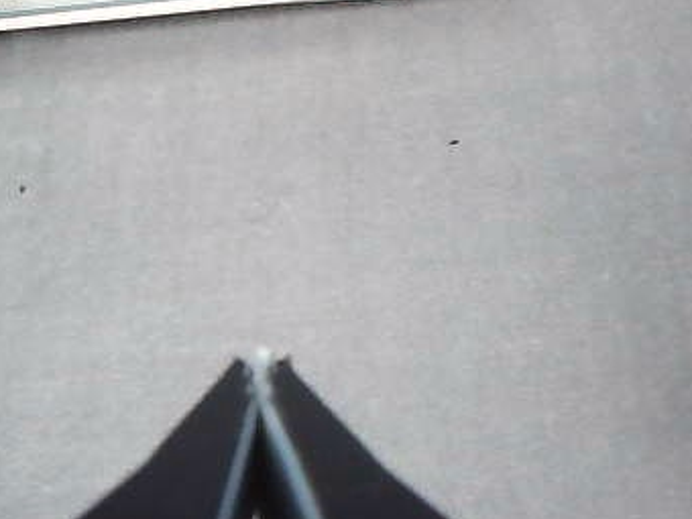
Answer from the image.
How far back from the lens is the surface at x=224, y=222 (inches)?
19 inches.
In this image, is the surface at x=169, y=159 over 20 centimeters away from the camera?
Yes.
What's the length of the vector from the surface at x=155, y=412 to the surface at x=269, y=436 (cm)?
36 centimeters.
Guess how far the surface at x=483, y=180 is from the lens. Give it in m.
0.49 meters.
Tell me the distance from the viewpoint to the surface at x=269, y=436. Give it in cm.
11 centimeters.
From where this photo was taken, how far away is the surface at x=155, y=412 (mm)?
450 millimeters.
